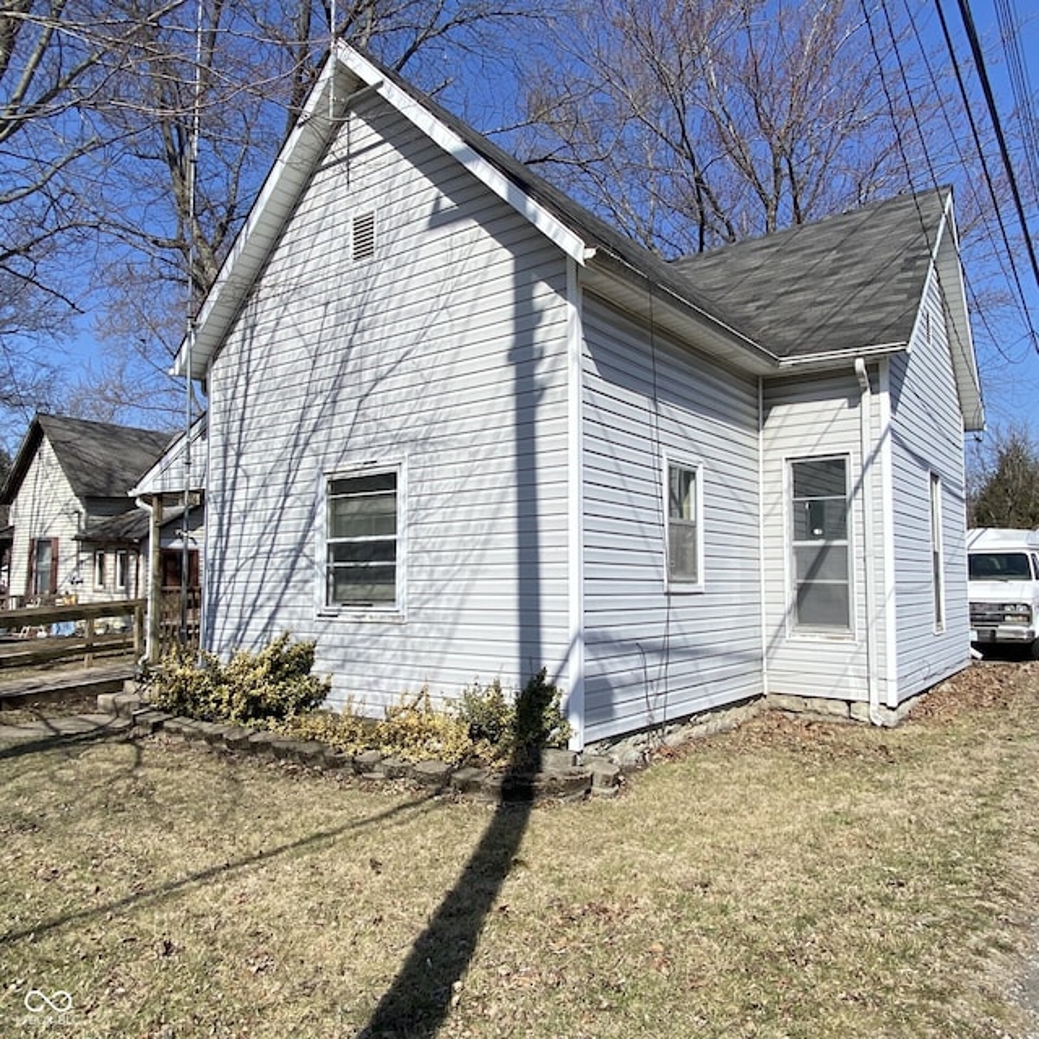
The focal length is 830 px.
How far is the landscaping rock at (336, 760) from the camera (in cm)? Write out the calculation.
Opposite edges: (321, 759), (352, 759)
Actual size ≈ 25.3 cm
Size in the image = 352 - 321 = 31 px
Distance from the camera = focal length · actual size / size in the image = 830 · 25.3 / 31 = 677.4 cm
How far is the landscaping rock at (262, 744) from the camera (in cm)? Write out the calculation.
Opposite edges: (248, 740), (273, 745)
Actual size ≈ 22.9 cm
Size in the image = √((273 - 248)² + (745 - 740)²) = 25 px
Distance from the camera = focal length · actual size / size in the image = 830 · 22.9 / 25 = 760.3 cm
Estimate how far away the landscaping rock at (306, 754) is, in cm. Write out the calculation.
Opposite edges: (292, 753), (325, 753)
Actual size ≈ 28.2 cm
Size in the image = 325 - 292 = 33 px
Distance from the camera = focal length · actual size / size in the image = 830 · 28.2 / 33 = 709.3 cm
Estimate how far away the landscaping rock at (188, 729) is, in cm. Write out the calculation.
Opposite edges: (167, 726), (204, 732)
Actual size ≈ 36.4 cm
Size in the image = √((204 - 167)² + (732 - 726)²) = 37 px
Distance from the camera = focal length · actual size / size in the image = 830 · 36.4 / 37 = 816.5 cm
